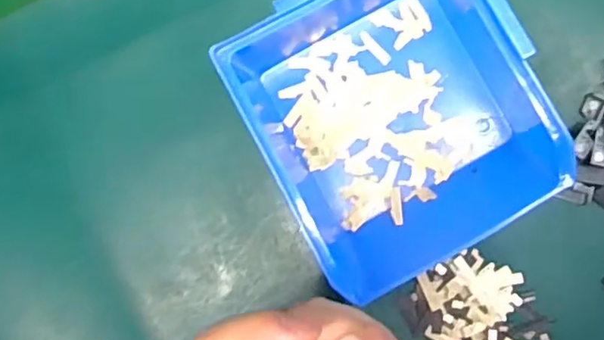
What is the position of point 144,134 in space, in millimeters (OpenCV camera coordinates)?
(-82, -20, 343)

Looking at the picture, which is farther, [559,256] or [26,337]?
[26,337]

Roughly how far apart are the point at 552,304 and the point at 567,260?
24mm

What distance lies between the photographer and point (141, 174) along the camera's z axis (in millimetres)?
344

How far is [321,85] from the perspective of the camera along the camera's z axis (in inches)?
12.82

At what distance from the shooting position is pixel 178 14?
0.340 meters

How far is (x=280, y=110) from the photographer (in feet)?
1.080

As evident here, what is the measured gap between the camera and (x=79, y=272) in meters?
0.353

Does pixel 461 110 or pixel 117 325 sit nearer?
pixel 461 110

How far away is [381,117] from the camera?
0.321 meters

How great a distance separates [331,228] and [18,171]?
6.64 inches

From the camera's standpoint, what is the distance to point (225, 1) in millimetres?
338

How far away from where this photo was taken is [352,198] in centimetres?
32.3

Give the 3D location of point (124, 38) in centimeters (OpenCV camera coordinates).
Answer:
(-9.3, -7.1, 34.1)

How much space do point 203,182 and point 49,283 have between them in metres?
0.096

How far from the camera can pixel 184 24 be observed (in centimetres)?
34.0

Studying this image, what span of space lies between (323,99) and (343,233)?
0.235 feet

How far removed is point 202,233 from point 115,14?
0.416ft

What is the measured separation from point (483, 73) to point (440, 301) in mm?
123

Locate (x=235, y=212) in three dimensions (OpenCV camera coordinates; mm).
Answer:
(-34, 22, 340)

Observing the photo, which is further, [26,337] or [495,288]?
[26,337]
